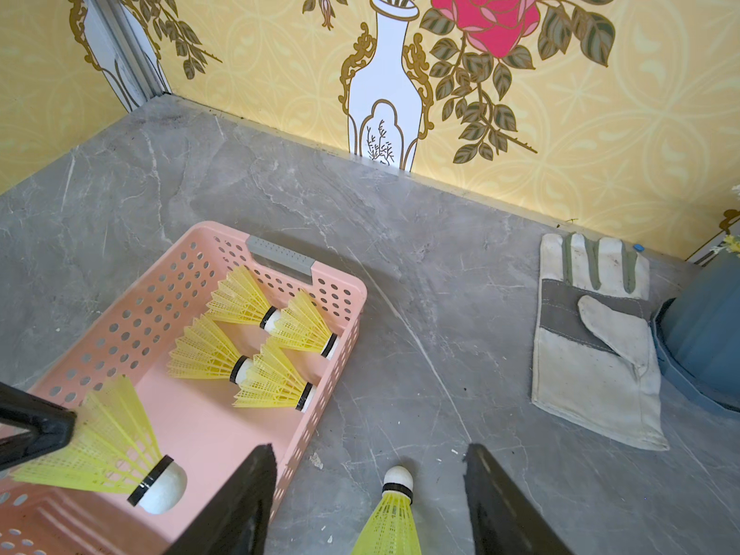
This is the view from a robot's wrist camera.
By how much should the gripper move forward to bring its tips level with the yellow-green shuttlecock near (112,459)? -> ~4.4 centimetres.
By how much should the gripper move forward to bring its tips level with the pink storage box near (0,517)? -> ~7.9 centimetres.
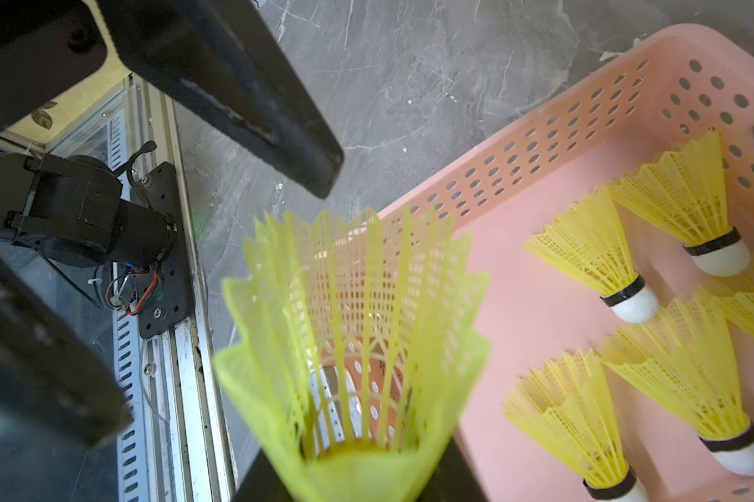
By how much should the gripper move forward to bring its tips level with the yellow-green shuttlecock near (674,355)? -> ~8.7 centimetres.
